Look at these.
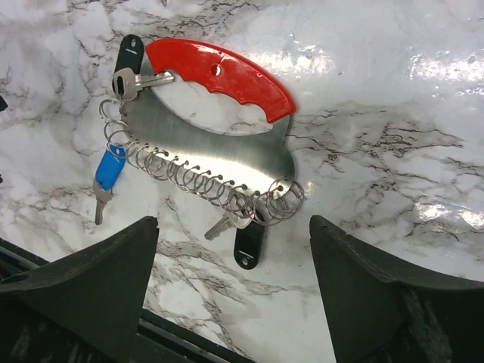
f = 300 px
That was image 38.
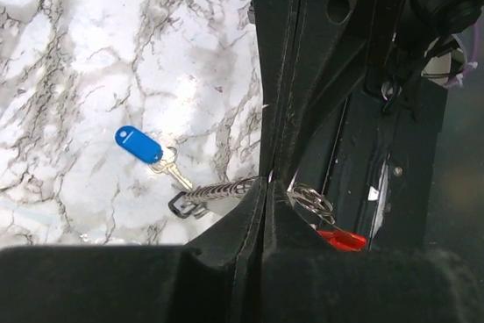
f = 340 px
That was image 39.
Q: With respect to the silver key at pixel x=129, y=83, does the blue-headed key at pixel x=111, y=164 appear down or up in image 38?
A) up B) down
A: B)
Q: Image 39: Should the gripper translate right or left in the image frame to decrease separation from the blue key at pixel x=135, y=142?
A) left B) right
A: A)
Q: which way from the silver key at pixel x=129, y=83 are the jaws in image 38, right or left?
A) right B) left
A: A)
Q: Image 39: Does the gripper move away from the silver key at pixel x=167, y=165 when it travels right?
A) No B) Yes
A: B)
